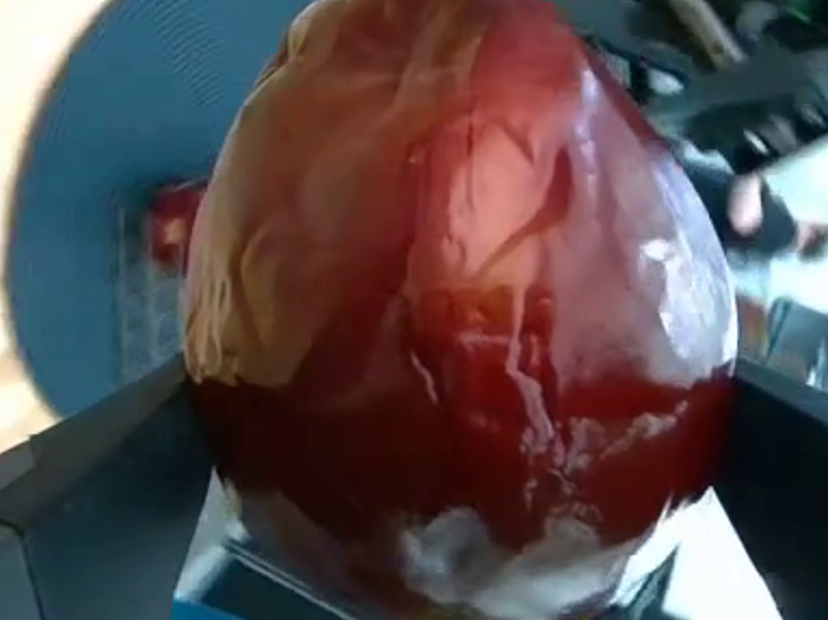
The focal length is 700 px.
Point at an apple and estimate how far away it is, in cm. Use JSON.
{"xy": [457, 297], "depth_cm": 7.2}
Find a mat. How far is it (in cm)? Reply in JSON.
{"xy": [132, 145], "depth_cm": 41.9}
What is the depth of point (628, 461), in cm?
7.9
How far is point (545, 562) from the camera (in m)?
0.081
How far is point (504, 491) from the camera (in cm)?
7.6
